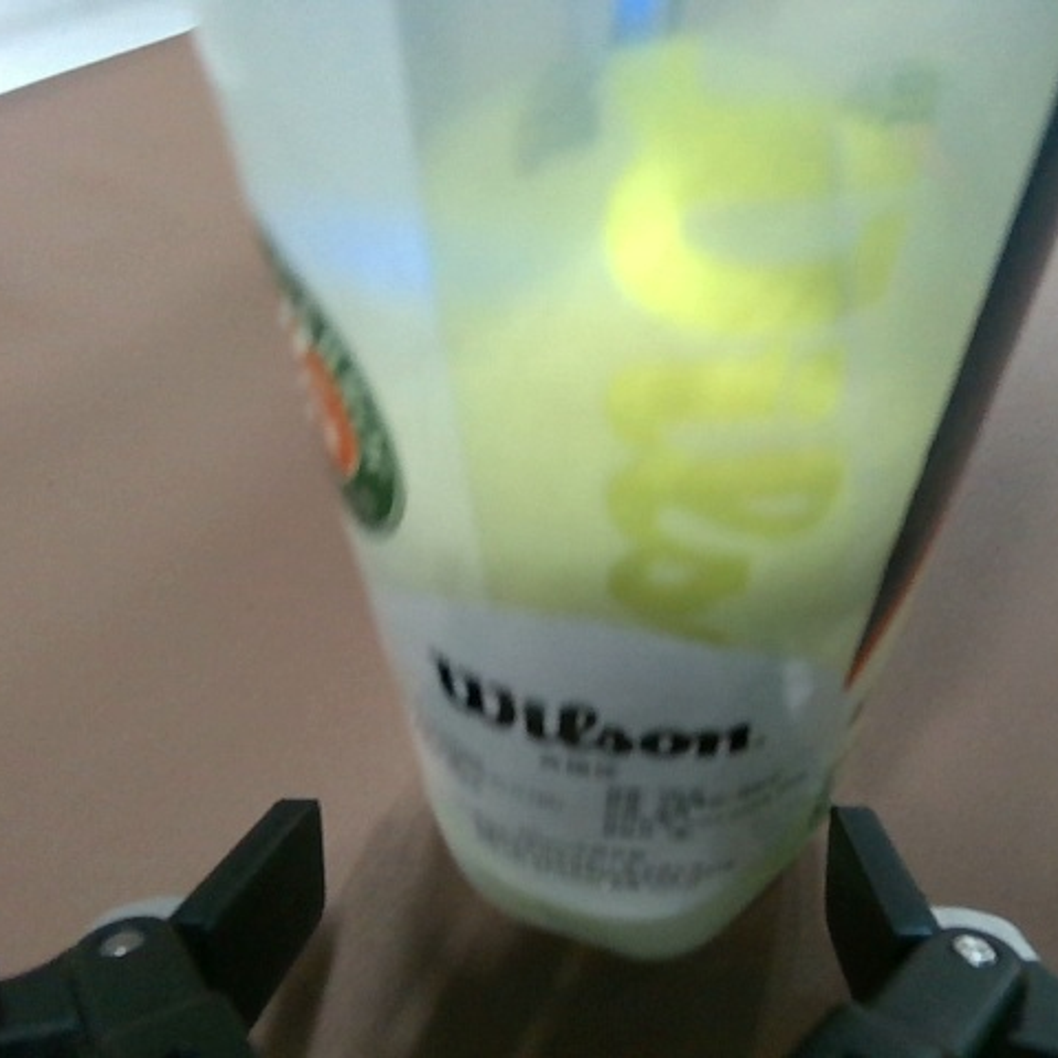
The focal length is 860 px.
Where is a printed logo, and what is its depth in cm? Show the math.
Location: (338, 386)
Edges: (300, 282), (389, 529)
Span in pixels = sqrt((389 - 300)**2 + (529 - 282)**2) = 263 px
Actual span ~ 2.6 cm
Distance = focal length * actual span / span in pixels = 860 * 2.6 / 263 = 8.5 cm
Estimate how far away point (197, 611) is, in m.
0.205
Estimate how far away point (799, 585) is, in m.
0.089
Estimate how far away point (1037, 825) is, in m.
0.173
